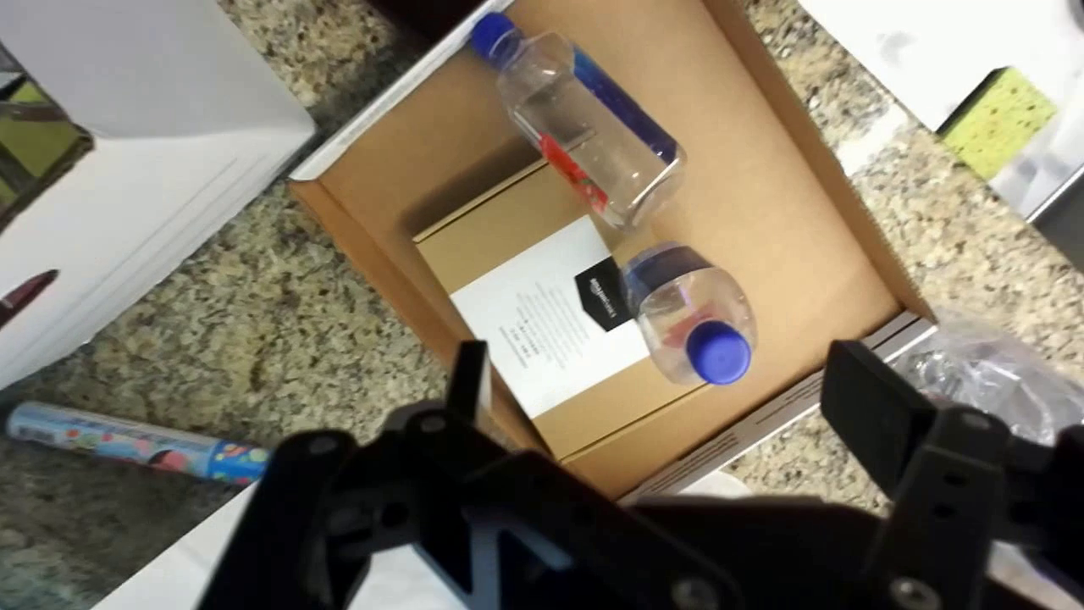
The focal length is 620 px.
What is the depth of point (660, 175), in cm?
37.9
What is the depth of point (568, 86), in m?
0.407
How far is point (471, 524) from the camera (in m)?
0.097
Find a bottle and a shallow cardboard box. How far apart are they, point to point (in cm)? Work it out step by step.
Bottle: pixel (604, 145), depth ≈ 38.3 cm
Shallow cardboard box: pixel (765, 210), depth ≈ 49.3 cm
Gap across the image ≈ 14.1 cm
Depth gap = 49.3 - 38.3 = 11.0 cm
Total distance = √(gap across the image² + depth gap²) = √(14.1² + 11.0²) = 17.9 cm
